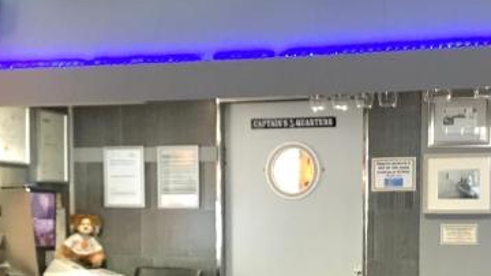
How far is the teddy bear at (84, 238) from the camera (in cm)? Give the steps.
Edges: (83, 214), (84, 268)
Actual size: about 32.0 cm
Size in the image = sqrt((84 - 83)^2 + (268 - 214)^2) = 54 px
Focal length: about 1130 px
Distance from the camera = focal length * actual size / size in the image = 1130 * 32.0 / 54 = 669.6 cm
